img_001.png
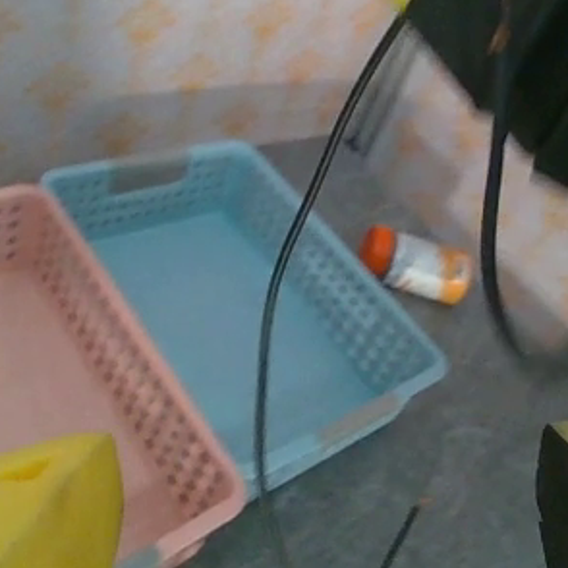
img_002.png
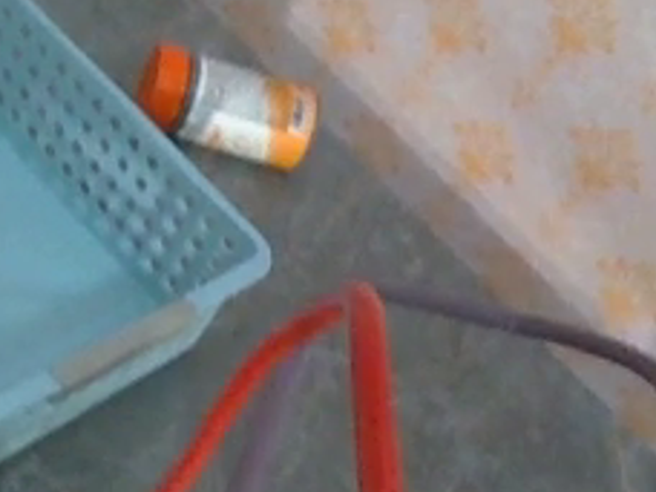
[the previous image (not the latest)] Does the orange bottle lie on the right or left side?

right

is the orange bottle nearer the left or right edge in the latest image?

left

